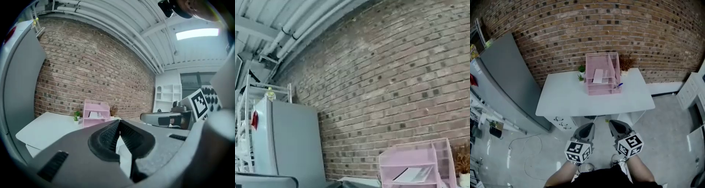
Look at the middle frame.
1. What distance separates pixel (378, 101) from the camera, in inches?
~36.4 in.
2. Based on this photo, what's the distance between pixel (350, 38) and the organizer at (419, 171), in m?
~1.275 m.
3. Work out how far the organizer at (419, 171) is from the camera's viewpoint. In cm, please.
~43.4 cm.
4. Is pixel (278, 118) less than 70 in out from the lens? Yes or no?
Yes.
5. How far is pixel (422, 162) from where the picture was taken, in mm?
~361 mm.
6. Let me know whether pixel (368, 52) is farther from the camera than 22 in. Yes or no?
Yes.
